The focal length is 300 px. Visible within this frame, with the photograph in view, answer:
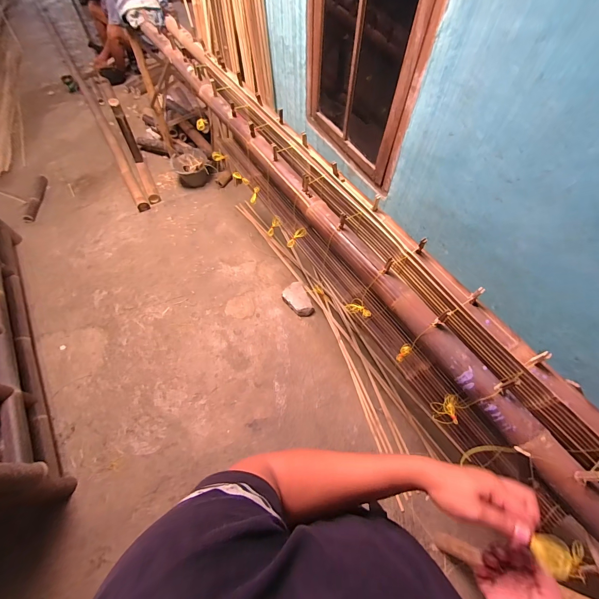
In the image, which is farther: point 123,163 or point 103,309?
point 123,163

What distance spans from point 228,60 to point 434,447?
7.577 feet

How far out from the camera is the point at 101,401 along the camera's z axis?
4.806 feet

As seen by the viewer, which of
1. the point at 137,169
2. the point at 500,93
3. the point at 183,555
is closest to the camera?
the point at 183,555

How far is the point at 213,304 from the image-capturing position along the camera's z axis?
1.778 m

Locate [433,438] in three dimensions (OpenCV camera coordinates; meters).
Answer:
(0.612, 0.635, 1.359)

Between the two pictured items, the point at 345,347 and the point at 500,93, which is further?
the point at 345,347

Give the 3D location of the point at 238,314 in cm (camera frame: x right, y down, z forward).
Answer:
(-35.2, 8.8, 173.3)

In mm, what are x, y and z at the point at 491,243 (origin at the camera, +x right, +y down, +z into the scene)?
(606, -177, 942)

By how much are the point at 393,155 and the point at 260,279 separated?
100.5cm

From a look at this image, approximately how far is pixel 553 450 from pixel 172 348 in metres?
1.583

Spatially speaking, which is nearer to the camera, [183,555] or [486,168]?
[183,555]

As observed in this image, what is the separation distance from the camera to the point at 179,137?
2380 mm

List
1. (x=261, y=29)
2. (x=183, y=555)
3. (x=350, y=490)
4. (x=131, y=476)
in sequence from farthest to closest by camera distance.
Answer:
(x=261, y=29) → (x=131, y=476) → (x=350, y=490) → (x=183, y=555)

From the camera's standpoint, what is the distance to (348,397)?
1.507 meters

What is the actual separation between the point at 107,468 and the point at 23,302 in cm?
110.3

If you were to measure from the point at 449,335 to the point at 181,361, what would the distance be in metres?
1.342

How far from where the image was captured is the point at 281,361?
62.94 inches

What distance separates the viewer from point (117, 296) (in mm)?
1777

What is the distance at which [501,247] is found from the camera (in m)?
0.919

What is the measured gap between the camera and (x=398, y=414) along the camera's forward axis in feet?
4.727

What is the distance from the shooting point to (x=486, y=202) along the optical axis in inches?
34.77

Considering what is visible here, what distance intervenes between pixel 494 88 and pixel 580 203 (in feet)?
1.113
